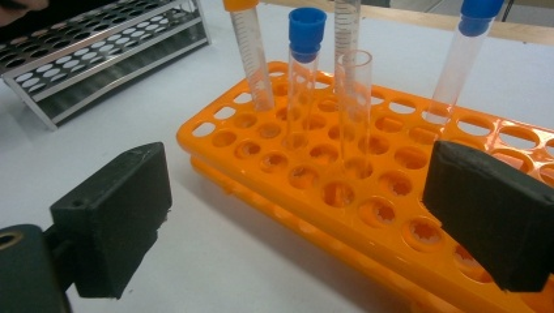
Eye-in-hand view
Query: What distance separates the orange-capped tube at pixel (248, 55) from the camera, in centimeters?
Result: Around 18.9 centimeters
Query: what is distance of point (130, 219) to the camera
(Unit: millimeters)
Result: Around 71 millimeters
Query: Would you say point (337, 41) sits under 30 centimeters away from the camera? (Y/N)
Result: Y
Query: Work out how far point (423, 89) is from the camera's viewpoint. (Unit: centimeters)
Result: Around 28.5 centimeters
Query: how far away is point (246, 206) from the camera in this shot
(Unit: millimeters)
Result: Around 216 millimeters
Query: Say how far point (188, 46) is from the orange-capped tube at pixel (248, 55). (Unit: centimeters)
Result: Around 26.2 centimeters
